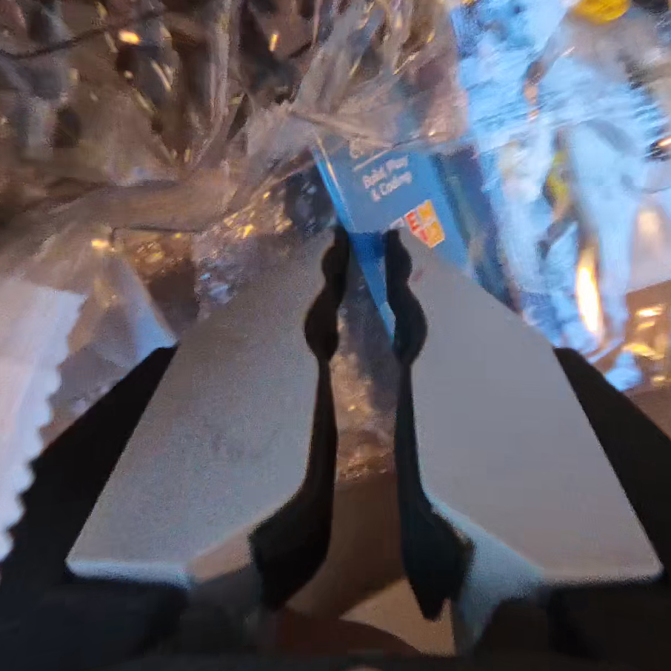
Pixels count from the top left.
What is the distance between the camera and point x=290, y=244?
14.0 centimeters
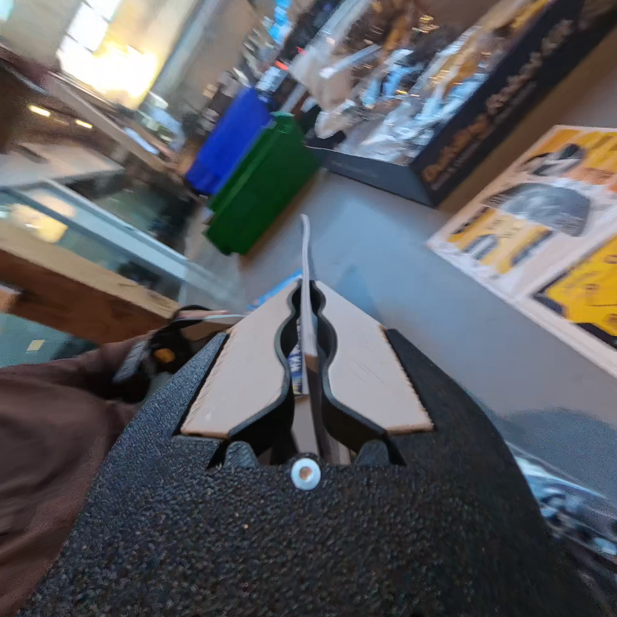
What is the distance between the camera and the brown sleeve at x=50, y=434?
30.1 centimeters
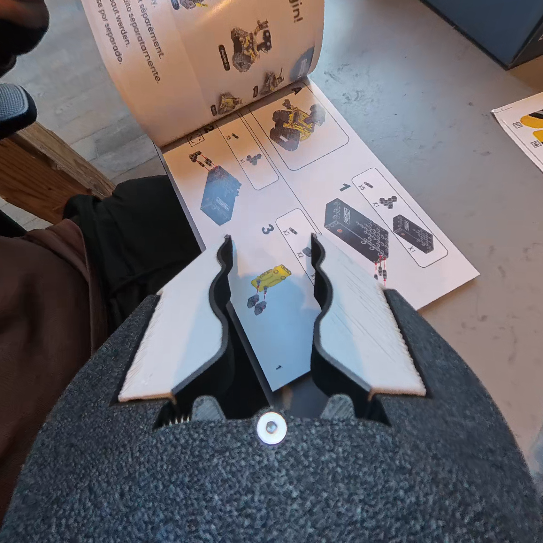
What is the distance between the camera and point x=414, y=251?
14.8 centimeters
